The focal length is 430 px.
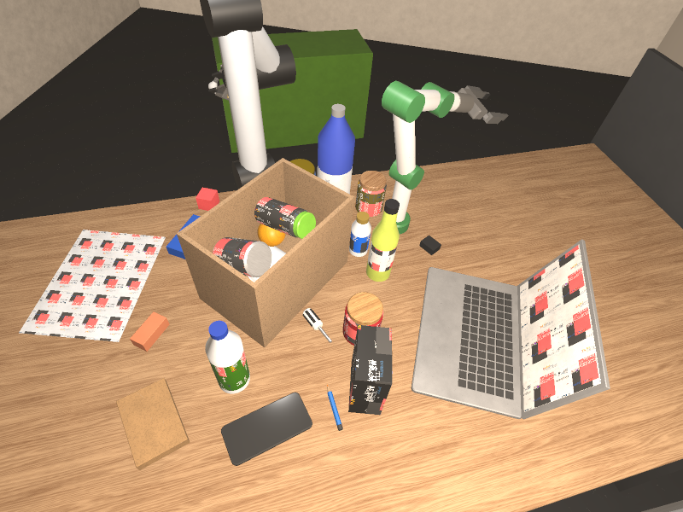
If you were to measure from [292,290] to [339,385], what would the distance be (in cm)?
21.4

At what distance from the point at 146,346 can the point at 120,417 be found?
0.458 ft

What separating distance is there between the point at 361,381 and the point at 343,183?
527 millimetres

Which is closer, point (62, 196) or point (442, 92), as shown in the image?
point (442, 92)

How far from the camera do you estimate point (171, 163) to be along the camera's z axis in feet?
8.733

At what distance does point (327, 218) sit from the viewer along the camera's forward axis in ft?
2.785

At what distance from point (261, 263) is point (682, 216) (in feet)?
3.905

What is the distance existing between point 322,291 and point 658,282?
33.70 inches

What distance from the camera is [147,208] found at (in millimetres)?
1139

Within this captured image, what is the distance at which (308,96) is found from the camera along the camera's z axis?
2.599 m

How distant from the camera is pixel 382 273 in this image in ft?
3.300

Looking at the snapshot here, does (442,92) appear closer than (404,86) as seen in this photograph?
No

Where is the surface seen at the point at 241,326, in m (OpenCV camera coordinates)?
(-0.215, 0.151, 0.910)

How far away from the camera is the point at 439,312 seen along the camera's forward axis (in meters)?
0.971

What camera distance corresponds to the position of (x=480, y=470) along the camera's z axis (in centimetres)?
77.4

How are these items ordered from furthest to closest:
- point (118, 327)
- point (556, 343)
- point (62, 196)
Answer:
point (62, 196), point (118, 327), point (556, 343)

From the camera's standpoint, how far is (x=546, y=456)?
31.38 inches

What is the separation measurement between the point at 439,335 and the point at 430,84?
55.6 cm

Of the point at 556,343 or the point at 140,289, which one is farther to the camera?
the point at 140,289

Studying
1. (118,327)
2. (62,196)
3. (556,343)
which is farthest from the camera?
(62,196)

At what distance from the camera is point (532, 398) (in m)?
0.820

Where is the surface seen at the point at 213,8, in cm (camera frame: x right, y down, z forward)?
(-22.9, -44.2, 76.1)

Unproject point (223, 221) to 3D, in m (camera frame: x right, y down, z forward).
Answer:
(-0.246, -0.072, 0.884)
